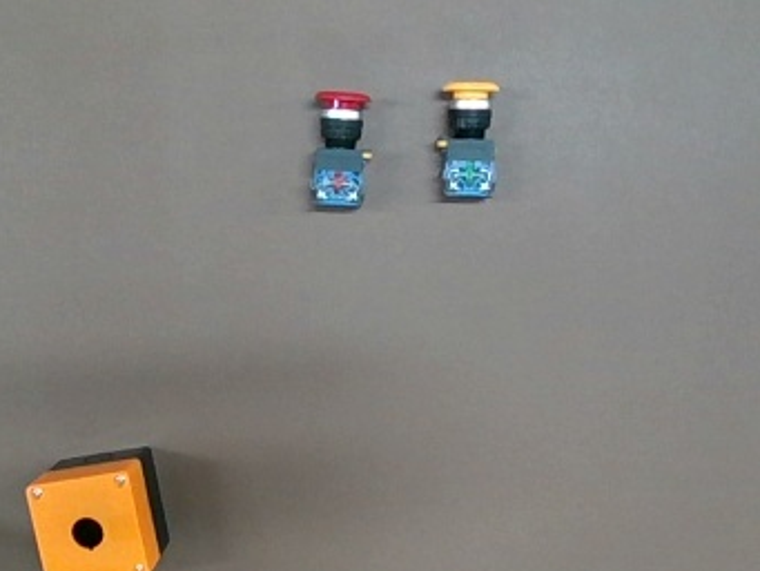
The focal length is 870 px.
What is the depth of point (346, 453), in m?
0.642
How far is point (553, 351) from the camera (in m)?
0.630
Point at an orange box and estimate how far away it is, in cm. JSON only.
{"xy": [94, 507], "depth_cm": 58.2}
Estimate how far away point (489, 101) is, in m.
0.604
